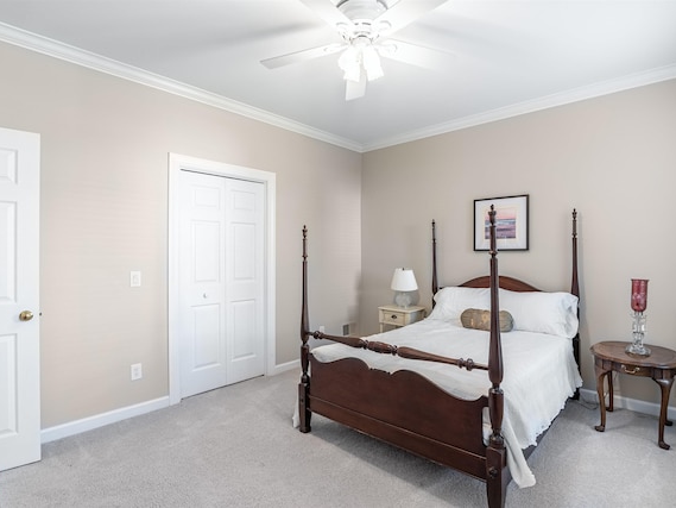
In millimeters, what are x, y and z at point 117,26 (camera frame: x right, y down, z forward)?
(-1407, -1444, 2399)

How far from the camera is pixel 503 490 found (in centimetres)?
183

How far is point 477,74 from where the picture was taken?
307cm

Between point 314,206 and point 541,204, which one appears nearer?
point 541,204

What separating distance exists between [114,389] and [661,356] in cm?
399

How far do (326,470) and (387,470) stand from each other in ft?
1.22

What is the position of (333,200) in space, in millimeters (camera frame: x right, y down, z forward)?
(-61, -660, 4707)

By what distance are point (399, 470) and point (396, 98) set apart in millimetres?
2996

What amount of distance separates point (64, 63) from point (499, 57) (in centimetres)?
312

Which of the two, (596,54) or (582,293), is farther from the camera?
(582,293)

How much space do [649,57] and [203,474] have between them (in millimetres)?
4165

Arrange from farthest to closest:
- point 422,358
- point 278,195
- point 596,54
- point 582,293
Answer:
point 278,195, point 582,293, point 596,54, point 422,358

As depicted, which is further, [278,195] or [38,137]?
[278,195]

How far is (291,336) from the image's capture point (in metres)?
4.25

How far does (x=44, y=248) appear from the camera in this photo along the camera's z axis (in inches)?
101

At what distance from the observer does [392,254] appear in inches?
187

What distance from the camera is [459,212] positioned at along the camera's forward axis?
13.7 ft

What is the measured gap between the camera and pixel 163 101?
3183 mm

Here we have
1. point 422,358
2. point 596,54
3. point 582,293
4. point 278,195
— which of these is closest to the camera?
point 422,358

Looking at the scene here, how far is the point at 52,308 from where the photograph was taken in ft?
8.54

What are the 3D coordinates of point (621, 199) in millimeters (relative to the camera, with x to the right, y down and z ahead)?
(2359, -455, 3221)

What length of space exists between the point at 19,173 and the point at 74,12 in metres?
1.02

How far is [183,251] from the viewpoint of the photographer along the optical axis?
3375 millimetres
